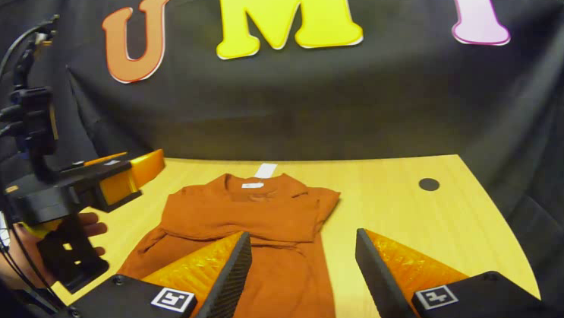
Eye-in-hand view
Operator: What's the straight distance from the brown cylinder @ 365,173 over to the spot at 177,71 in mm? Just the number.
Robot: not found
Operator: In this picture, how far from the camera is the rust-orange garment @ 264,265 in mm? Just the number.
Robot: 396
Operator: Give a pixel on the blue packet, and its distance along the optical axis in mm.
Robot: blue packet not visible
